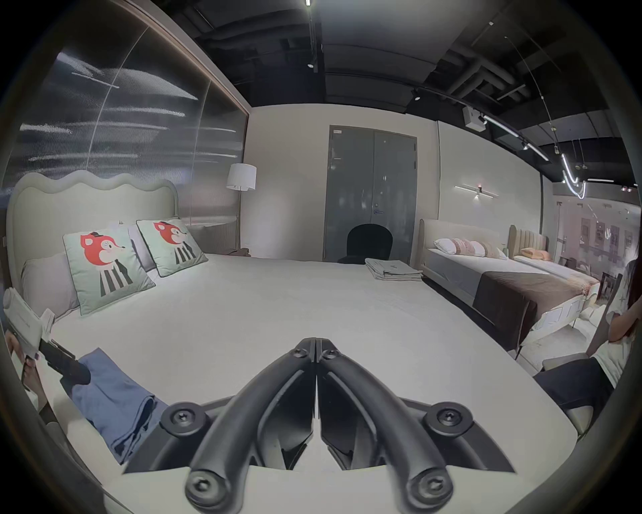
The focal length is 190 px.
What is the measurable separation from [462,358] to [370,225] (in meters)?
1.775

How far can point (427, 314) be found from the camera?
0.635 metres

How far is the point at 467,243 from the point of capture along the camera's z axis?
90.59 inches

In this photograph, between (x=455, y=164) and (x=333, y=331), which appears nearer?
(x=333, y=331)

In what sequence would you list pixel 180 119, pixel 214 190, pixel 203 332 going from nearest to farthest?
pixel 203 332, pixel 180 119, pixel 214 190

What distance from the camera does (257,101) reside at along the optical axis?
247.7 cm

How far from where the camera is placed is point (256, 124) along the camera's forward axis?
256.6 cm

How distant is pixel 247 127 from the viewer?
2.583 meters

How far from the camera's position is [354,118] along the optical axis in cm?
248.8

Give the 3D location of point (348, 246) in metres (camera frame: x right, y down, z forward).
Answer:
(0.300, -0.121, 2.028)

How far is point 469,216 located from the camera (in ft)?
8.759

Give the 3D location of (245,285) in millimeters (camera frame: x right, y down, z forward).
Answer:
(-347, 129, 829)

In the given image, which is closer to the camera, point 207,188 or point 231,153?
point 207,188

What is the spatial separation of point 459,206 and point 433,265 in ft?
4.338

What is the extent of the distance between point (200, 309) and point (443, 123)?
4068 mm

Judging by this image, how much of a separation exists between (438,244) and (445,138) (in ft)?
6.359

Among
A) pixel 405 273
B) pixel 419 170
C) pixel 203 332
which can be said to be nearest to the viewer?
pixel 203 332

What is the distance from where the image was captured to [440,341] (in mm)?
462

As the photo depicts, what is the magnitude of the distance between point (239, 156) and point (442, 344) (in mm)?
3265

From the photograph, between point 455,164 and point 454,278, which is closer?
point 454,278

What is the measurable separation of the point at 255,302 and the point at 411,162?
3080 mm

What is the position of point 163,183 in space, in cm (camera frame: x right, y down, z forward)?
(-133.6, -63.4, 116.6)

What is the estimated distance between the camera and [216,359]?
1.189 feet
